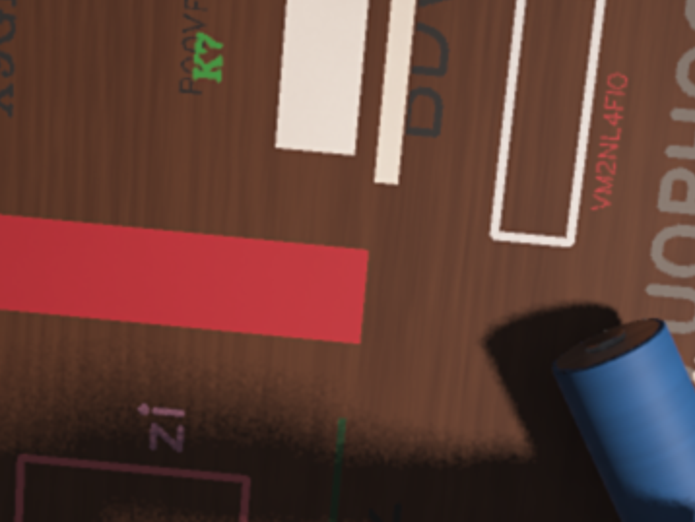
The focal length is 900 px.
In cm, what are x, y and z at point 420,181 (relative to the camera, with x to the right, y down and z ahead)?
(1.3, -1.4, 16.4)

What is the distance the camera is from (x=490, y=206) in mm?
164

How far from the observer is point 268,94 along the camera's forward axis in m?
0.16

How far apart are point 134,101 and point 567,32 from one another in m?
0.08

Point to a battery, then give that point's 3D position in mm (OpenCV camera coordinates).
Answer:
[672, 499], at (54, 40, 145)

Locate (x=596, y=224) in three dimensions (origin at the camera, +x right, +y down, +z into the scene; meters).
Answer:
(0.046, -0.007, 0.163)

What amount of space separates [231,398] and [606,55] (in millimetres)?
93

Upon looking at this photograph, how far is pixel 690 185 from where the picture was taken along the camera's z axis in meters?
0.16

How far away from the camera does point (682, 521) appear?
14.5cm

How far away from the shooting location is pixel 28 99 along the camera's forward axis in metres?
0.17

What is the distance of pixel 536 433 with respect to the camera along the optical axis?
6.56 inches

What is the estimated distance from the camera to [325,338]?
0.17 meters

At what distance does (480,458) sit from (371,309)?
0.04 meters

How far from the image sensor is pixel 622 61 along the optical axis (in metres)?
0.16
